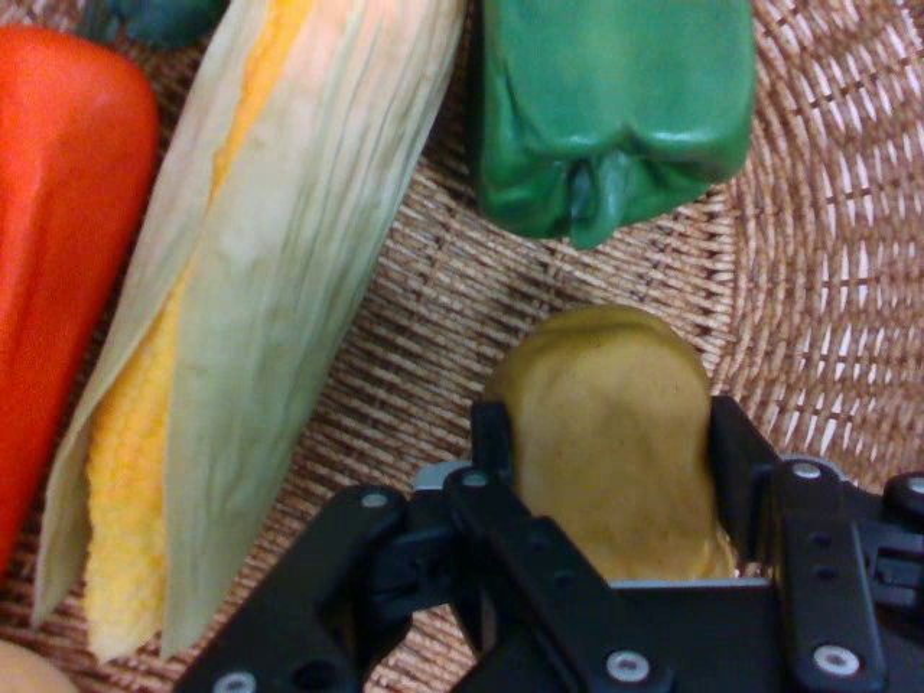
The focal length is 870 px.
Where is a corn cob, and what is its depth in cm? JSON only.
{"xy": [246, 289], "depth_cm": 18.8}
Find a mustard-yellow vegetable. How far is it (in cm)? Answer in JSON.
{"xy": [614, 432], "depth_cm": 18.9}
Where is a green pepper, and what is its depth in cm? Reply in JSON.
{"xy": [614, 103], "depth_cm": 18.8}
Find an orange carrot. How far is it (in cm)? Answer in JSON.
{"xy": [58, 218], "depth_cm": 19.0}
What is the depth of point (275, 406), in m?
0.195
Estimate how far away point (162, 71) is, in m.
0.224
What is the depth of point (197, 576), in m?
0.190
